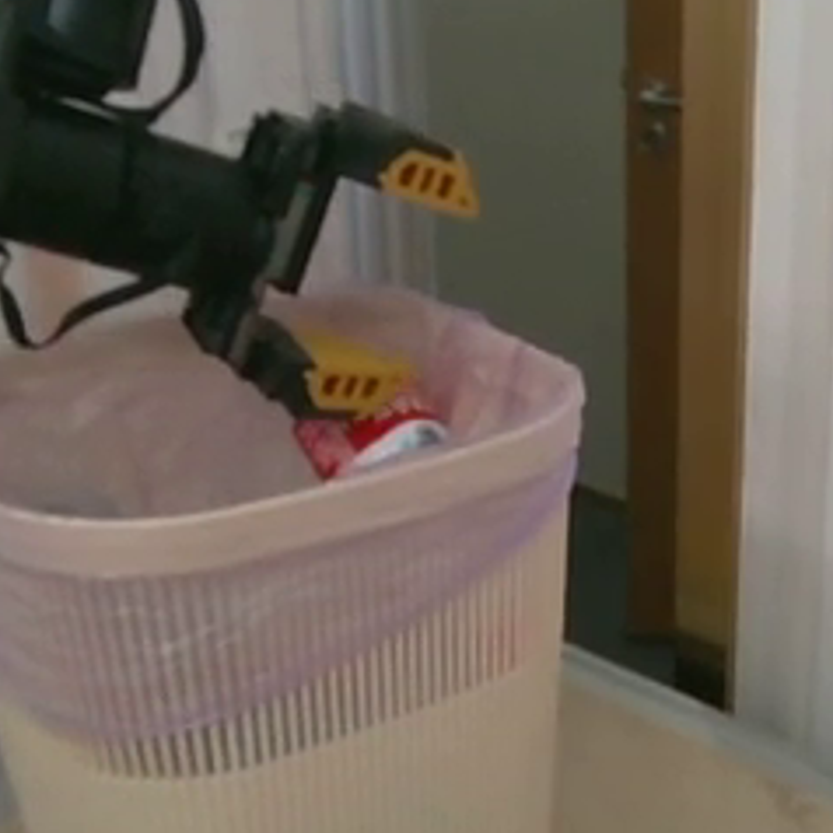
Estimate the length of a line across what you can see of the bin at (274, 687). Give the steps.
Actual size ≈ 21.3 cm
Opposite edges: (15, 789), (557, 634)
Apparent size = sqrt((557 - 15)^2 + (789 - 634)^2) = 564 px
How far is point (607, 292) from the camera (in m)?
2.610
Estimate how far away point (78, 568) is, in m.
0.432
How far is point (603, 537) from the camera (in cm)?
291.8
